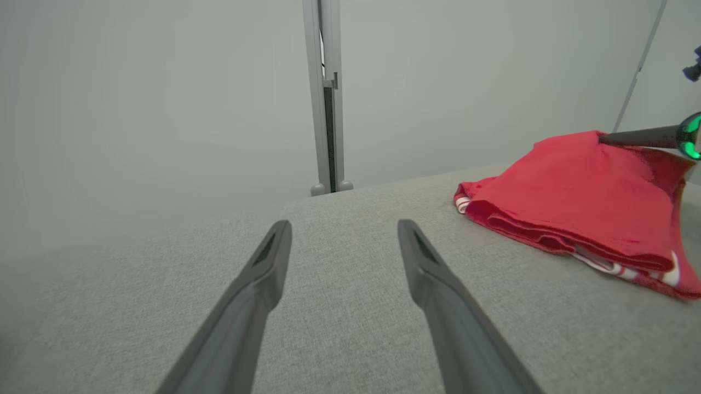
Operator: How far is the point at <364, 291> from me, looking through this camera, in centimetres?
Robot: roughly 21.0 cm
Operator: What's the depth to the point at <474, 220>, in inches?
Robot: roughly 11.3 in
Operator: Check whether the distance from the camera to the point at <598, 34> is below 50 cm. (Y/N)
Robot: N
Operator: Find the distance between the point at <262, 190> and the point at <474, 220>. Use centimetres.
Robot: roughly 52.9 cm
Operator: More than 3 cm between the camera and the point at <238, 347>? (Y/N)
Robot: Y
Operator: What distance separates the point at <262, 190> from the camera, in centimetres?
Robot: roughly 67.6 cm
